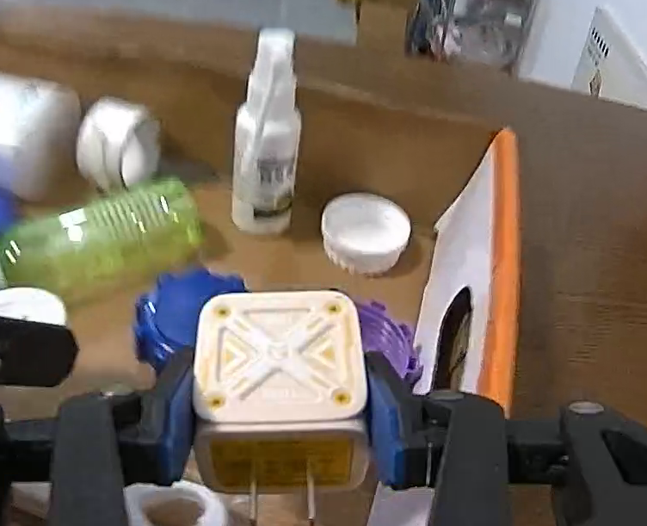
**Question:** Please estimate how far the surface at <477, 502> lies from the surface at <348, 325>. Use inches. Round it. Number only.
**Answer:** 3

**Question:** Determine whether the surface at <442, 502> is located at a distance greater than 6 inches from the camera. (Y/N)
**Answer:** N

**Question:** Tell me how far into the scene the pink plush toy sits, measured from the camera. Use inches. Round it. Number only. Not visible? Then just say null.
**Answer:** null

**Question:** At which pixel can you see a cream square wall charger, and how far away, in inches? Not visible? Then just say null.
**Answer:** <276, 368>, 5 inches

